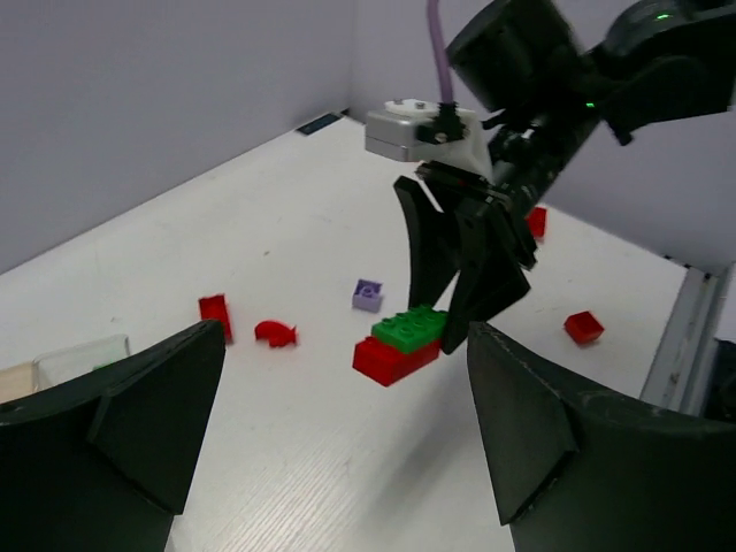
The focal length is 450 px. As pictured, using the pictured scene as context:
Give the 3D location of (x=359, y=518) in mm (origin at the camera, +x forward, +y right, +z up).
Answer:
(403, 0, -213)

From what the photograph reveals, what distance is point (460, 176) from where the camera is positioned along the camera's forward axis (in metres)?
0.287

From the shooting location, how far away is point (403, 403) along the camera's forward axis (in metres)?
0.484

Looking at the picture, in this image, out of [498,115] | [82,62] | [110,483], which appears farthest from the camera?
[82,62]

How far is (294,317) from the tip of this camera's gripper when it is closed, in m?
0.412

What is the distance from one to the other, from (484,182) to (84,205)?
1.846ft

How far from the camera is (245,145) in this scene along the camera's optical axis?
797 mm

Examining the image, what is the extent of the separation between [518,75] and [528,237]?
106mm

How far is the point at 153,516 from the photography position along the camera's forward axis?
100 mm

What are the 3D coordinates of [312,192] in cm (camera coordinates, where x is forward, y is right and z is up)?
(73.2, -7.6, 14.2)

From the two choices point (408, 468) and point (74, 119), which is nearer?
point (408, 468)

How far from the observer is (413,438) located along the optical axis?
18.02 inches

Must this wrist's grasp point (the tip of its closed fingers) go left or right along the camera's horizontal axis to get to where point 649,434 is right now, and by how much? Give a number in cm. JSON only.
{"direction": "right", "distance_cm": 4.2}

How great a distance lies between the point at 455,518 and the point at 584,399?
0.383 meters

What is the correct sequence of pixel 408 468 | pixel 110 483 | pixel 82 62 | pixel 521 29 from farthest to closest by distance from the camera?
pixel 82 62 → pixel 408 468 → pixel 521 29 → pixel 110 483

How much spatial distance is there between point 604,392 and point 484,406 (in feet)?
0.148

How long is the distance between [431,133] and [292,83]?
2.117ft

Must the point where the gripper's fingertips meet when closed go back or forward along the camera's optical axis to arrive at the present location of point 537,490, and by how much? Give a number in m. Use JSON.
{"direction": "back", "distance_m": 0.059}

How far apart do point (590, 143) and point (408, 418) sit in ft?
1.761

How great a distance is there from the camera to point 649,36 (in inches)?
10.57

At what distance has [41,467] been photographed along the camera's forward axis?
6.5cm

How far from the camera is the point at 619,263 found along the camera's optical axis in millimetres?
662

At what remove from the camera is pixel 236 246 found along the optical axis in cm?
63.2

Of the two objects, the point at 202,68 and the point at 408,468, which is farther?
the point at 202,68

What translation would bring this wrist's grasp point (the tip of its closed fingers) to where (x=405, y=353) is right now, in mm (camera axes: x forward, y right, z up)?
(156, 36, -33)

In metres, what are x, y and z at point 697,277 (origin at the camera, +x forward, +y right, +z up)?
(0.668, 0.506, 0.004)

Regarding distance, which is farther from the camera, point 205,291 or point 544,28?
point 205,291
